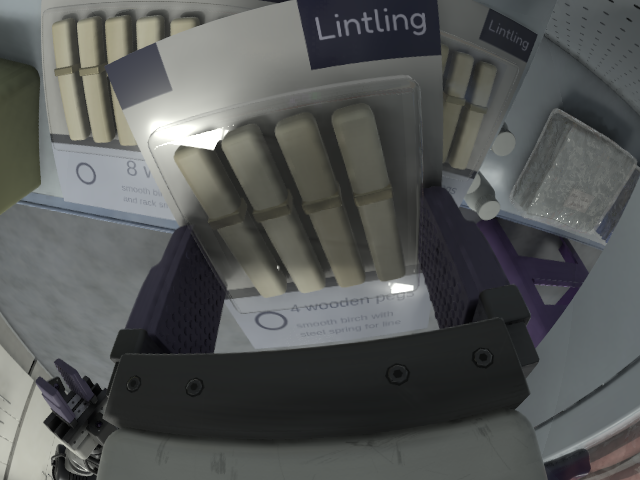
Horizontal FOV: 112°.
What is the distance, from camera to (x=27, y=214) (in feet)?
2.316

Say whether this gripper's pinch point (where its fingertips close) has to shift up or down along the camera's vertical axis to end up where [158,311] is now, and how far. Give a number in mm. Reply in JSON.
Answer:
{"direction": "down", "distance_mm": 21}

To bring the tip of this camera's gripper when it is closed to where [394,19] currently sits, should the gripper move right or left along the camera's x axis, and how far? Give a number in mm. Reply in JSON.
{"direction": "right", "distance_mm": 25}

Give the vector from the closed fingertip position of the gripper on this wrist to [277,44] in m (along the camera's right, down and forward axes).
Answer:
(-0.009, -0.058, -0.048)

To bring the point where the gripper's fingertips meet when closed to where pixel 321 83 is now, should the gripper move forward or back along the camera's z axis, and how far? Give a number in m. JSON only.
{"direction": "back", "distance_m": 0.040}

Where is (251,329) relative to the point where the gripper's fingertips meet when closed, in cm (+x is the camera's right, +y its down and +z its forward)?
(-3.6, 5.0, 4.7)

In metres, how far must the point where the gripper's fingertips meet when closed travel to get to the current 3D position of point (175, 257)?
0.054

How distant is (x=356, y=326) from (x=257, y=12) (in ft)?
0.516

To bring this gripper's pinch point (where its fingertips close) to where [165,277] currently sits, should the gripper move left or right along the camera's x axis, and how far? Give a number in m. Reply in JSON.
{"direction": "left", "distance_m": 0.049}

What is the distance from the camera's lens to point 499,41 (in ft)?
0.519

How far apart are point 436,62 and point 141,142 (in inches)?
4.06

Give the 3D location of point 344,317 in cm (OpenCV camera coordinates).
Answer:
(1.3, 4.2, 17.2)

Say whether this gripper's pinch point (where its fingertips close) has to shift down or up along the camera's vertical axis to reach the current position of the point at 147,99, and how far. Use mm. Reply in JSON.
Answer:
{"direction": "up", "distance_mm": 48}

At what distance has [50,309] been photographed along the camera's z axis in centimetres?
102.5

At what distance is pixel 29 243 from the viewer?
78.2 cm

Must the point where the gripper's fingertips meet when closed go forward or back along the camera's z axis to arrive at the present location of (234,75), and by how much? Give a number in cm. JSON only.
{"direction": "back", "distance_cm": 4.3}

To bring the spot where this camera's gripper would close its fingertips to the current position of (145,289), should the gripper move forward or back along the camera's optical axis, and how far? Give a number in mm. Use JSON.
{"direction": "back", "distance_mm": 33}

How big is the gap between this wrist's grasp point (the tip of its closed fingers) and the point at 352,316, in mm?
60

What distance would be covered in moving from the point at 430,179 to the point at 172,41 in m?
0.100

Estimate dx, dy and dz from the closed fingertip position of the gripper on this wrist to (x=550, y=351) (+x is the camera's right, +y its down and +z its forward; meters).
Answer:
(0.127, 0.059, 0.006)
